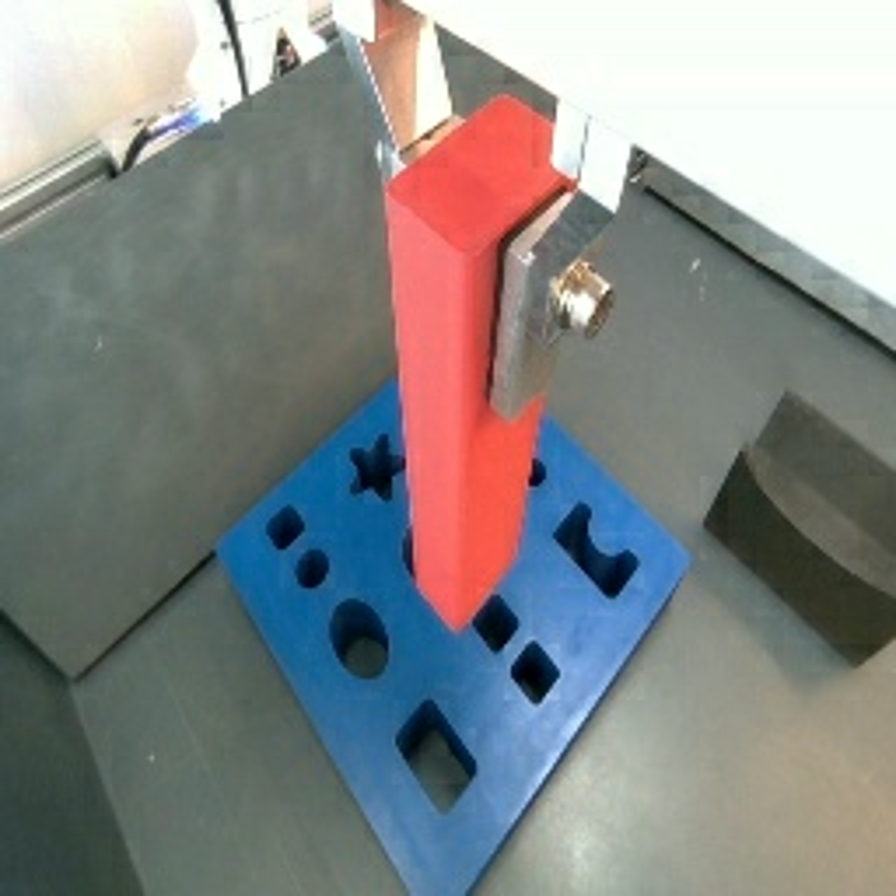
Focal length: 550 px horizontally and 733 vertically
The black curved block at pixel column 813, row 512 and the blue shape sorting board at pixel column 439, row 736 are 28.4 centimeters apart.
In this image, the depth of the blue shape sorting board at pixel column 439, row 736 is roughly 35.9 centimeters.
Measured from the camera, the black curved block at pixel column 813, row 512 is 37.9 centimeters away.
